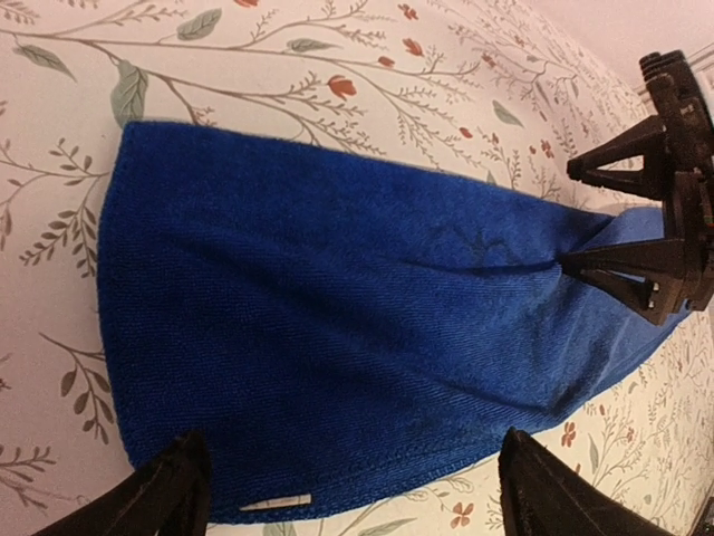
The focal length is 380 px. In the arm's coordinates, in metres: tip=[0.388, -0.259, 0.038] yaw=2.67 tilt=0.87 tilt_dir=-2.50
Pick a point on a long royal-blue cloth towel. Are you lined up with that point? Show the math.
Long royal-blue cloth towel: pixel (335, 324)
Going straight down, the gripper lands at: (313, 439)
Gap right in the picture ≈ 0.006 m
Gap up in the picture ≈ 0.040 m
Picture right, in the arm's axes = (cos(yaw), sin(yaw)) = (cos(2.67), sin(2.67)) = (-0.891, 0.454)
Picture up, in the arm's axes = (-sin(yaw), cos(yaw)) = (-0.454, -0.891)
Move = gap right · picture right + gap up · picture up = 0.006 · (-0.891, 0.454) + 0.040 · (-0.454, -0.891) = (-0.024, -0.033) m
Target = tip + move = (0.388, -0.259) + (-0.024, -0.033) = (0.364, -0.292) m
Length of the move = √((-0.024)² + (-0.033)²) = 0.041 m
Lined up (within 0.02 m)? 0.041 ≥ 0.02, so no
